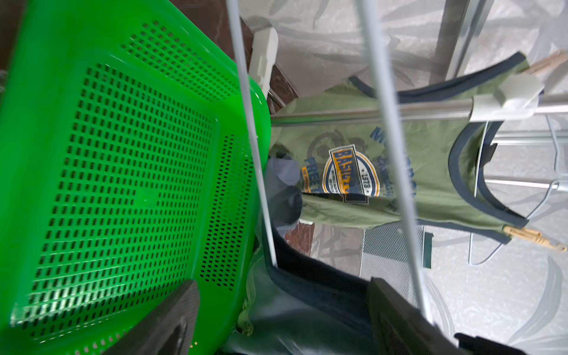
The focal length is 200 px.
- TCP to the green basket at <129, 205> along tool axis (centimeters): 15.1
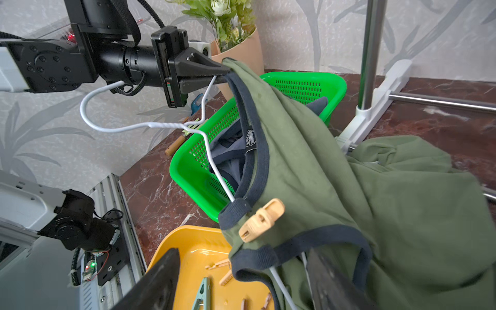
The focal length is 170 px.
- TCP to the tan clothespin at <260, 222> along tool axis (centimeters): 2.9
